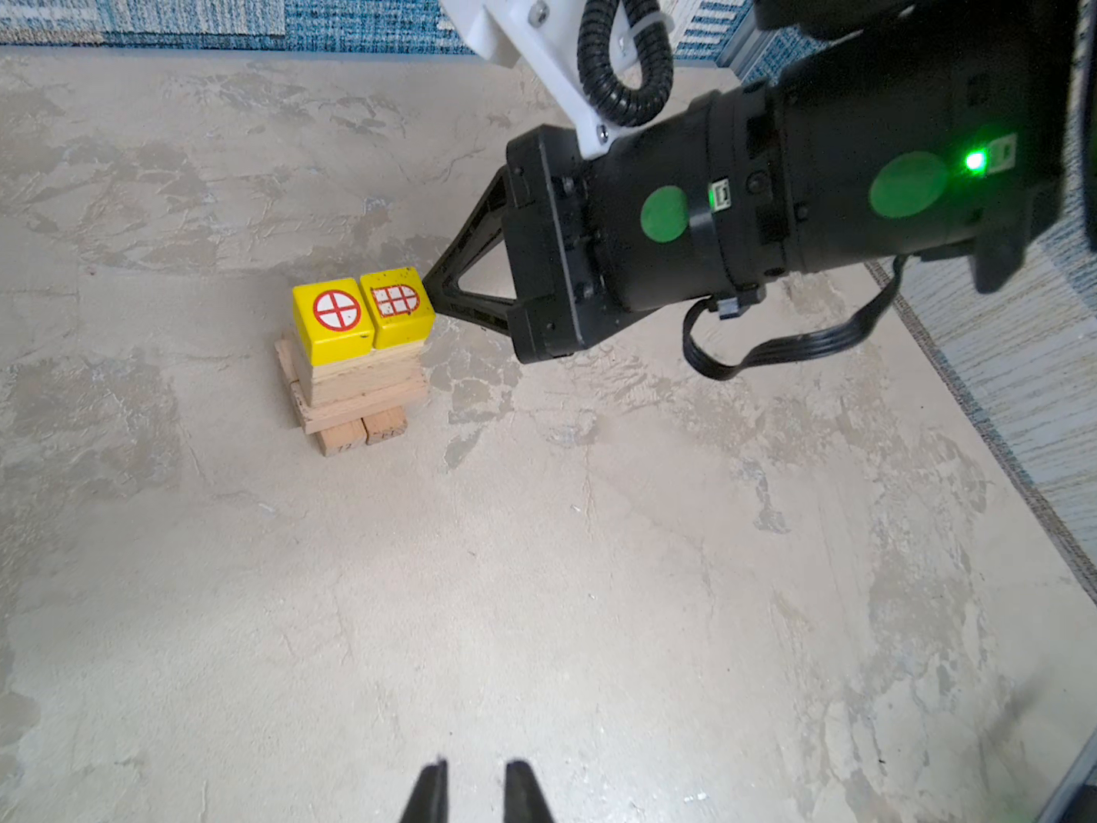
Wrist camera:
> Estimate the distance between the camera and the yellow cube @ (403, 315).
(A) 0.062m
(B) 0.123m
(C) 0.244m
(D) 0.031m
C
> Let's figure out how wide the yellow cube @ (403, 315) is.
(A) 0.049m
(B) 0.028m
(C) 0.016m
B
